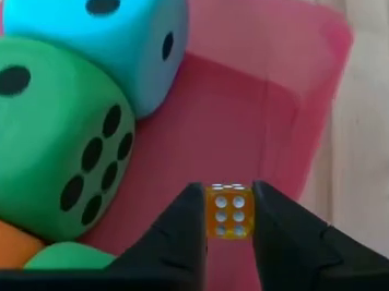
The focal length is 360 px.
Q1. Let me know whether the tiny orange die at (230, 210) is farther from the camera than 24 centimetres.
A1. No.

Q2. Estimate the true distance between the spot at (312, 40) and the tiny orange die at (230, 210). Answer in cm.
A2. The actual distance between the spot at (312, 40) and the tiny orange die at (230, 210) is close to 20.0 centimetres.

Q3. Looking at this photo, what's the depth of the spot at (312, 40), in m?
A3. The camera sees the spot at (312, 40) at a depth of 0.259 metres.

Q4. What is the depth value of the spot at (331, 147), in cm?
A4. Relative to the camera, the spot at (331, 147) sits at a depth of 22.5 centimetres.

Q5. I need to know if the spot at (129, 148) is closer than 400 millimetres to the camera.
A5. Yes.

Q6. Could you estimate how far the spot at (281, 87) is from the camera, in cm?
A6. The spot at (281, 87) has a depth from the camera of 24.3 centimetres.

